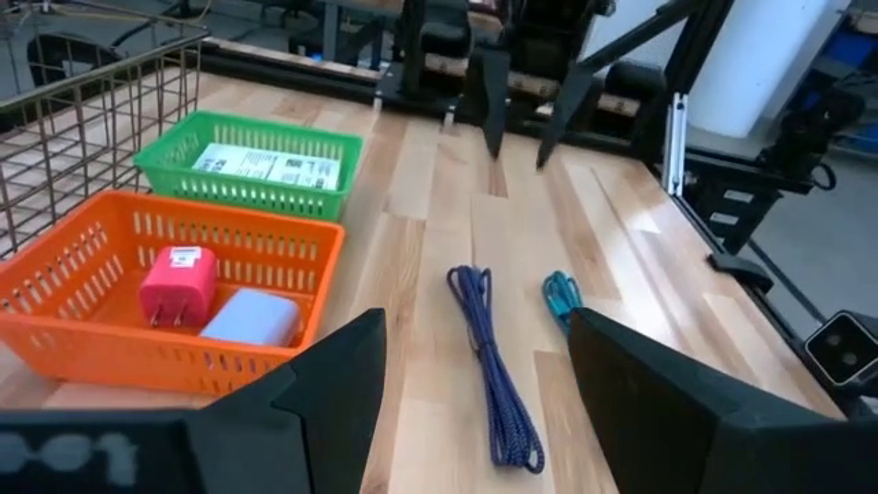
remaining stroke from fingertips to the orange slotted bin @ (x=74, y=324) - 7 centimetres
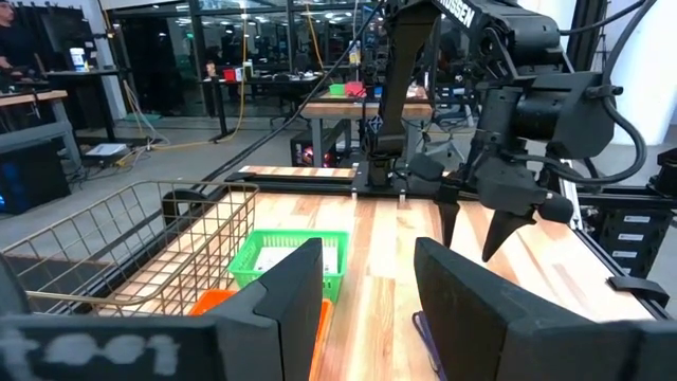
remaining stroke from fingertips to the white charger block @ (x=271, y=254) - 35 centimetres
